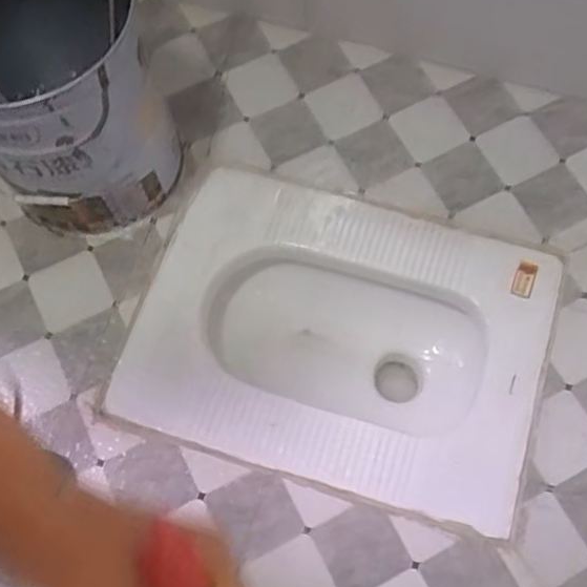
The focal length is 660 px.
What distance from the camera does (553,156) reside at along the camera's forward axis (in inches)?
38.71

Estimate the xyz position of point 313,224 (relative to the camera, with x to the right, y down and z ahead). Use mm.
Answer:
(31, -104, 990)

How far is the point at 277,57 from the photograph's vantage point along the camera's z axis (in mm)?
1028

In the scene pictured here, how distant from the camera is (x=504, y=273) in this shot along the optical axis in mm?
943

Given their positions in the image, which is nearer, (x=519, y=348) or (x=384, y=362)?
(x=519, y=348)

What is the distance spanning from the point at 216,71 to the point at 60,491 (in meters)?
0.87

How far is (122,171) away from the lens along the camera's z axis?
882 millimetres

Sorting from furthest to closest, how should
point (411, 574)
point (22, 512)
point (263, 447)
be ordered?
point (263, 447), point (411, 574), point (22, 512)

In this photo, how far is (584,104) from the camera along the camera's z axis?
3.172ft

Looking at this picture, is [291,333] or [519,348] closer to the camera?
[519,348]

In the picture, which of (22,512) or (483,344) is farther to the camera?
(483,344)

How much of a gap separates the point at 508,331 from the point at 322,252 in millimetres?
294

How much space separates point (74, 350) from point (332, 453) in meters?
0.40

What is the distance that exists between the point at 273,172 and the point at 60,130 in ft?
1.06

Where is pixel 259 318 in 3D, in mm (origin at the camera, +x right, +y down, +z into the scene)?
(-54, 41, 1068)

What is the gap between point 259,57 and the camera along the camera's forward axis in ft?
3.23

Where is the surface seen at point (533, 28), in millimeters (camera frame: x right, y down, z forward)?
(296, -325, 806)

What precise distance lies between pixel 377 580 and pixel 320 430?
0.680 ft

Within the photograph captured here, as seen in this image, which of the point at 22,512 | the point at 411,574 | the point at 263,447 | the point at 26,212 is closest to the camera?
the point at 22,512

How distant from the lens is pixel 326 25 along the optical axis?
40.11 inches

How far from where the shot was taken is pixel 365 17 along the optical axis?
2.580ft

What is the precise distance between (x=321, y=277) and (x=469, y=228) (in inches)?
9.33

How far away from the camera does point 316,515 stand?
0.86 metres
